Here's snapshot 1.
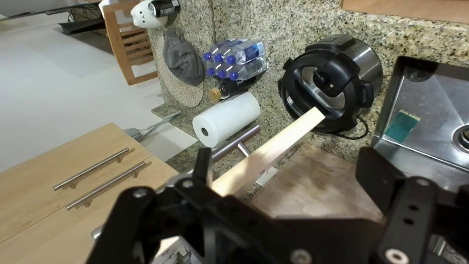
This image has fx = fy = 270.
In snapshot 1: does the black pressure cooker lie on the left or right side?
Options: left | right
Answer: right
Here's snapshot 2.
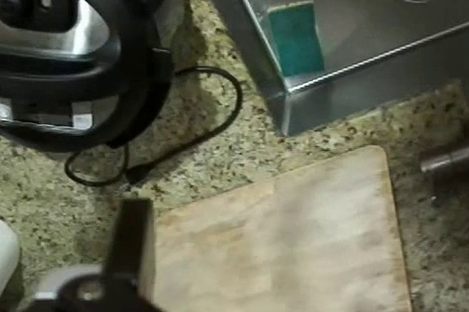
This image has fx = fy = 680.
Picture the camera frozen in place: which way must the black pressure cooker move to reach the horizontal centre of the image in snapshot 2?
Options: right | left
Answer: right
